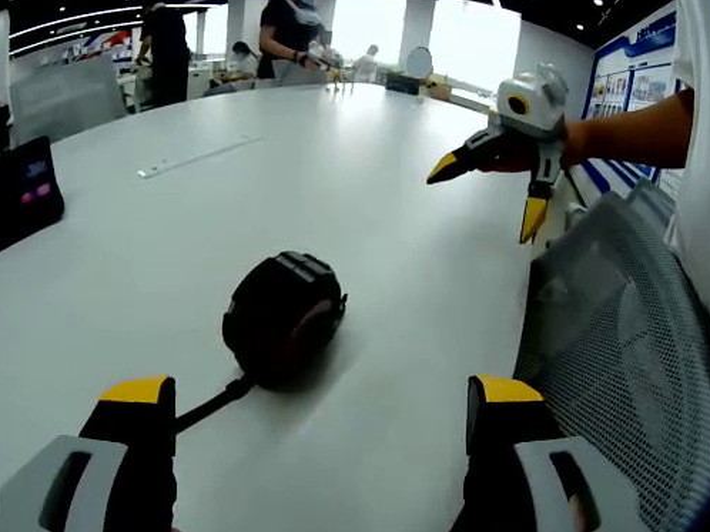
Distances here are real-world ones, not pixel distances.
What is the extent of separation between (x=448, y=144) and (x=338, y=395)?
795 mm

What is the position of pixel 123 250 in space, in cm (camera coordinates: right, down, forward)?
(-27.3, -1.3, 28.0)

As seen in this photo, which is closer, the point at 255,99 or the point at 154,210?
the point at 154,210

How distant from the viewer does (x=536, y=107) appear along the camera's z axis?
239mm

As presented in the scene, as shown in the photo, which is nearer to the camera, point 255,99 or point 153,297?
point 153,297

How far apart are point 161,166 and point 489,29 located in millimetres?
5692

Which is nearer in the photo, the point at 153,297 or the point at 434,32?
the point at 153,297

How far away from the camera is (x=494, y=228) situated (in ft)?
1.47

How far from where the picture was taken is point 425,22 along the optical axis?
405.9 cm

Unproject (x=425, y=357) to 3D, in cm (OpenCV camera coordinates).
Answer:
(6.2, 8.0, 25.2)

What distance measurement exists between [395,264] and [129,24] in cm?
754.5

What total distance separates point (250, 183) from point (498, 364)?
1.373ft

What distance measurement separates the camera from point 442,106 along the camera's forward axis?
151.3cm

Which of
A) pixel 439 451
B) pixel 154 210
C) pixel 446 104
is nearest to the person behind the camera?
pixel 439 451

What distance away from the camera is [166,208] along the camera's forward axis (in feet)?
1.16

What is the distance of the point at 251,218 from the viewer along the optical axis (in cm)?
36.7

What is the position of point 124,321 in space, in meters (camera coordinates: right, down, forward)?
(-0.209, 0.057, 0.215)

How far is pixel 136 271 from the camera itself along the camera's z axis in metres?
0.26

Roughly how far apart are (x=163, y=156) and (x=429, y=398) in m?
0.61

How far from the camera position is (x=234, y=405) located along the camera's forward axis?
0.19 m

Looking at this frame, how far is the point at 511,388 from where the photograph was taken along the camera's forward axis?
9.4 centimetres

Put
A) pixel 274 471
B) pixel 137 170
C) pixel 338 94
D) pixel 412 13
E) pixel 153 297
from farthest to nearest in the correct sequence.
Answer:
pixel 412 13
pixel 338 94
pixel 137 170
pixel 153 297
pixel 274 471

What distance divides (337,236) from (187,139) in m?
0.49
